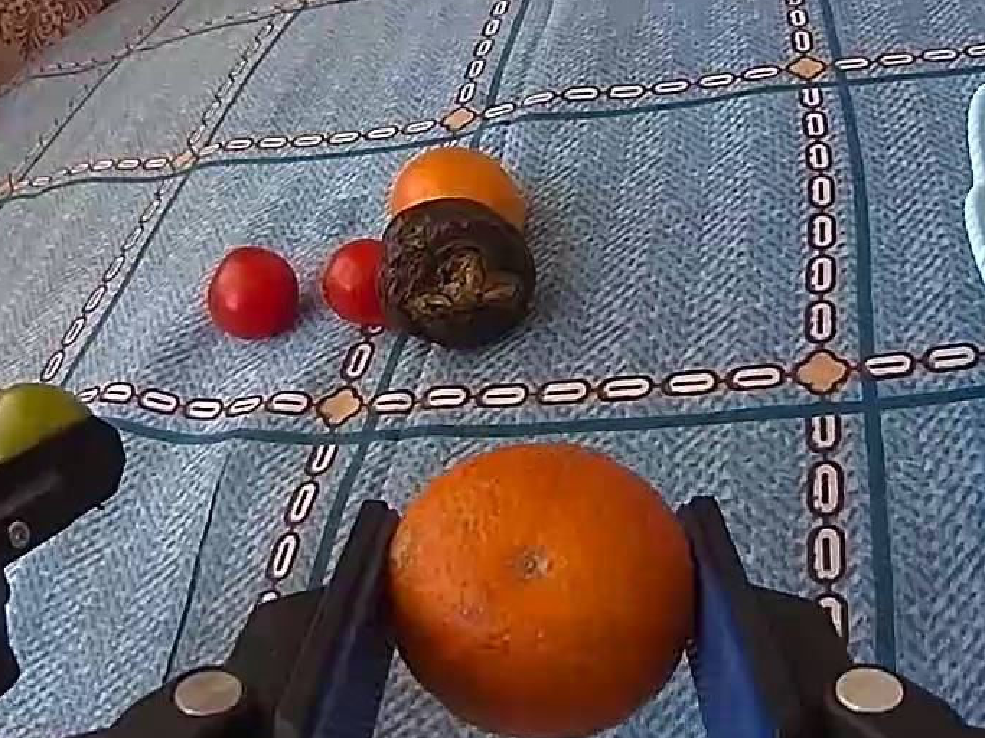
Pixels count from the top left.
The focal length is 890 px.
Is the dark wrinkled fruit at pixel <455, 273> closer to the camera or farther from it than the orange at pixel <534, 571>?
farther
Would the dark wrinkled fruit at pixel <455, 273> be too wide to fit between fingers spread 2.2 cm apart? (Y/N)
Y.
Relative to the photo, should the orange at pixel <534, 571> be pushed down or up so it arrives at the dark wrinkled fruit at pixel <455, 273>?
up
